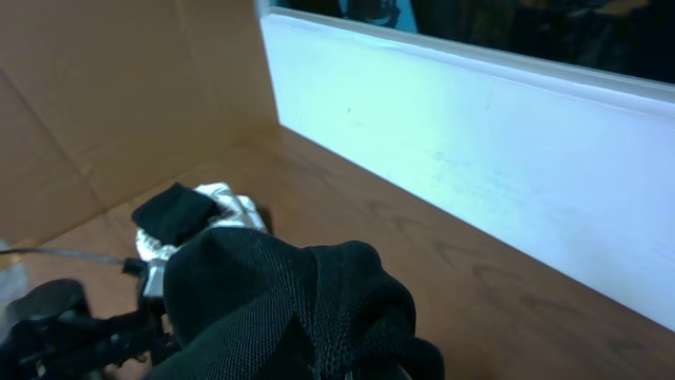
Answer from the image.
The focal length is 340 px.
**Question:** Where along the depth axis is pixel <206, 106>, counting from the camera?
**Answer:** About 1007 mm from the camera.

**Question:** Tell me the distance from the viewpoint to pixel <16, 251>.
**Answer:** It's about 833 mm away.

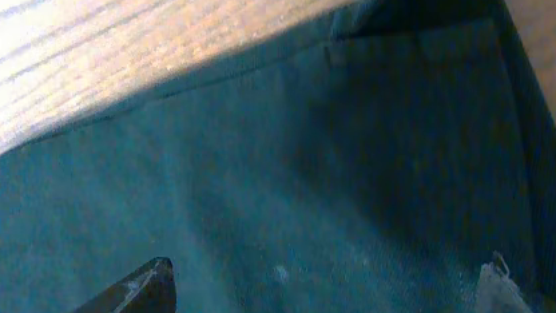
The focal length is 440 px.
**Question:** Where along the depth axis is pixel <108, 222>, counting from the camera?
**Answer:** About 189 mm from the camera.

**Question:** Tell me the distance from the viewpoint to pixel <509, 153>.
**Answer:** It's about 109 mm away.

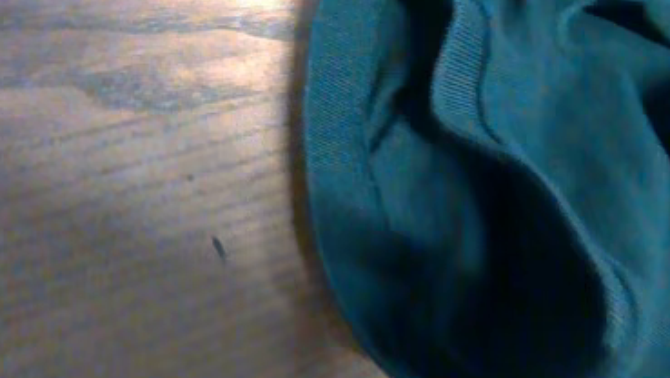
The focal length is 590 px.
**Question:** Where along the depth axis is pixel <69, 64>, counting from the camera?
**Answer:** About 149 mm from the camera.

**Question:** Tell me the distance from the viewpoint to pixel <525, 93>.
**Answer:** It's about 167 mm away.

